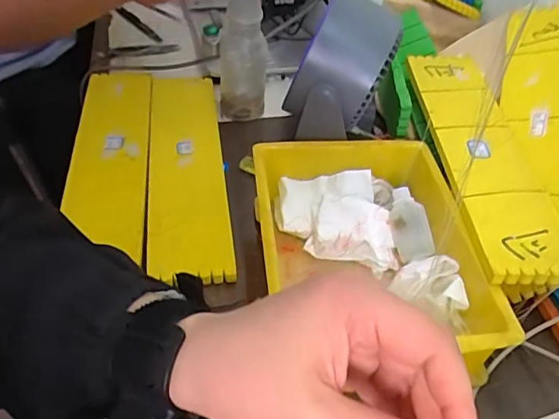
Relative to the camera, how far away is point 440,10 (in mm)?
822

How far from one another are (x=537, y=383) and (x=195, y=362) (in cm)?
31.7

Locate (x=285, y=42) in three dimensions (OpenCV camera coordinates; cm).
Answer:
(1.0, -26.2, 81.8)

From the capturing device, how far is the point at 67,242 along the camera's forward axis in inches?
11.37

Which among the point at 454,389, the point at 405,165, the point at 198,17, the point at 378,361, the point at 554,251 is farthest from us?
the point at 198,17

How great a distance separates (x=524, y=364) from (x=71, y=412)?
0.349 m

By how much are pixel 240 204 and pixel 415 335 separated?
17.03 inches

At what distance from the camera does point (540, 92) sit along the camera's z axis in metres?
0.559

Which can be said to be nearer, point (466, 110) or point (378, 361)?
point (378, 361)

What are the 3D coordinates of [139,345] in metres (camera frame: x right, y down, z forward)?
(-0.064, 0.062, 0.236)

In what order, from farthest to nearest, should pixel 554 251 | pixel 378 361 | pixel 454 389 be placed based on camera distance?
pixel 554 251 > pixel 378 361 > pixel 454 389

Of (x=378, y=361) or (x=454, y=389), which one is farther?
(x=378, y=361)

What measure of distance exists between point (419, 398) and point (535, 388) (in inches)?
10.23

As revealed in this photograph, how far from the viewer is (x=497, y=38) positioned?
2.250 feet

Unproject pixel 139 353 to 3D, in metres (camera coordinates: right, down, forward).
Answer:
(-0.064, 0.066, 0.236)

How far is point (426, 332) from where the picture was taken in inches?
7.85

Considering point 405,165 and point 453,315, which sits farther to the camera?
point 405,165

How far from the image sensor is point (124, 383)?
241 millimetres

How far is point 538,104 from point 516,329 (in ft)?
0.956

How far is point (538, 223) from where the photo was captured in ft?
1.419

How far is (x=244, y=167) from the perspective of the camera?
0.600 m

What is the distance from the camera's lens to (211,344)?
22.6cm

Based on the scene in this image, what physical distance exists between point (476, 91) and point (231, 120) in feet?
1.008
